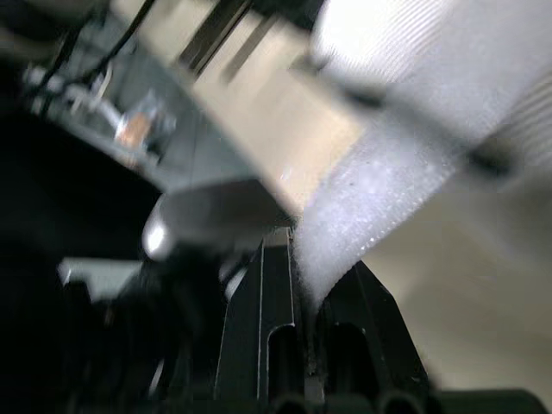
the surface at (404,278) range from camera (cm): 12.9
the surface at (202,207) vs the surface at (335,275) farther: surface at (202,207)
distance from camera to the surface at (317,330) (cm): 6.6
deeper of the surface at (30,63) and the surface at (299,116): surface at (30,63)
camera depth of the surface at (472,344) (cm): 11.1
